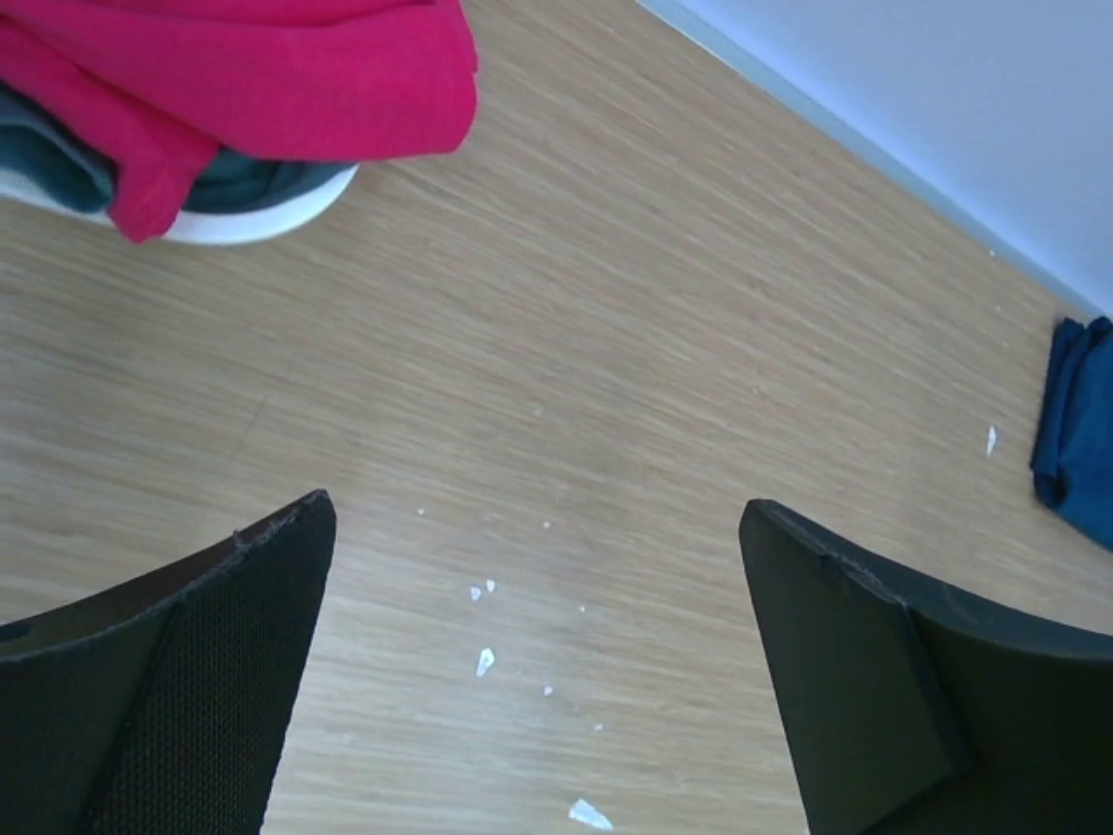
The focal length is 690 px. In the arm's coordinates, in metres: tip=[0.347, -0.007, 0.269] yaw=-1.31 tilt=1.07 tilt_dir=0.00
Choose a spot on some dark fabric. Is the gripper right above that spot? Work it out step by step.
Dark fabric: pixel (40, 148)
Spot straight below the gripper: (343, 508)
Gap right in the picture ≈ -0.127 m
Gap up in the picture ≈ 0.123 m
Picture right, in the arm's axes = (cos(yaw), sin(yaw)) = (cos(-1.31), sin(-1.31)) = (0.258, -0.966)
Picture up, in the arm's axes = (-sin(yaw), cos(yaw)) = (0.966, 0.258)
Move = gap right × picture right + gap up × picture up = -0.127 × (0.258, -0.966) + 0.123 × (0.966, 0.258) = (0.086, 0.154) m
Goal = tip + move = (0.347, -0.007) + (0.086, 0.154) = (0.433, 0.147) m
Length of the move = √(0.086² + 0.154²) = 0.176 m
Lined up (within 0.02 m)? 0.176 ≥ 0.02, so no
